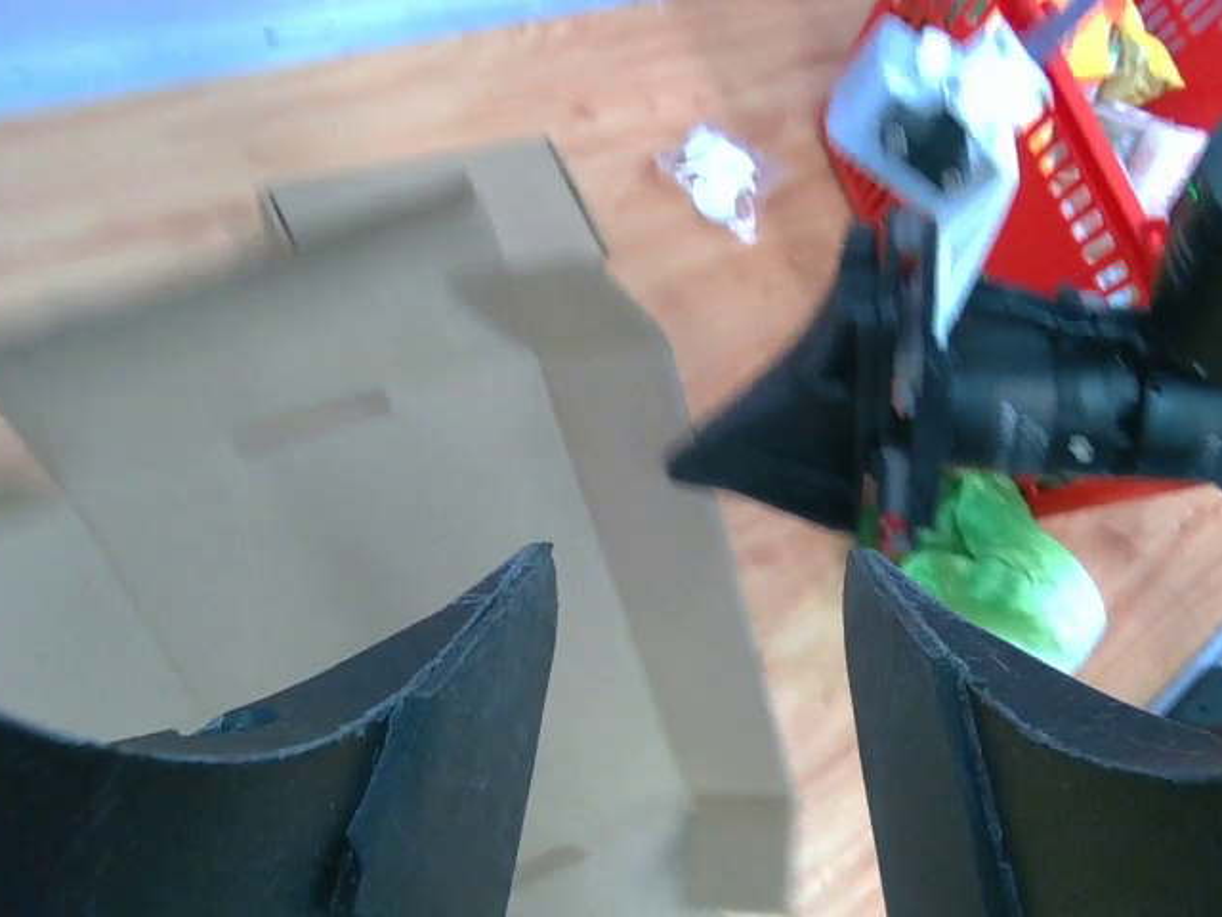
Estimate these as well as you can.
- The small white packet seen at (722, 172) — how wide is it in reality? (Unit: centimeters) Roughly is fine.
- The breadth of the small white packet seen at (722, 172) is about 8 cm.
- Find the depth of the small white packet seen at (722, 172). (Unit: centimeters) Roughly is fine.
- Judging by eye, the small white packet seen at (722, 172) is 64 cm from the camera.
